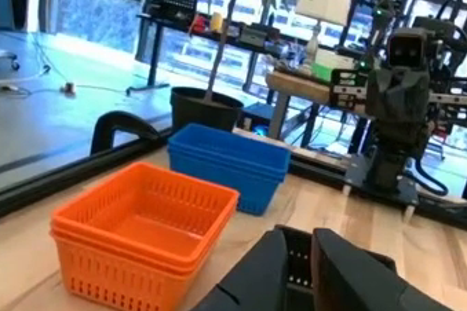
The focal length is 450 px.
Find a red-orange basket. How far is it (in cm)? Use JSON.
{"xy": [159, 229], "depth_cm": 45.6}
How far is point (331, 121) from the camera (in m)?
3.217
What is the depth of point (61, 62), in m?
4.716
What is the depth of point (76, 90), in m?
4.129
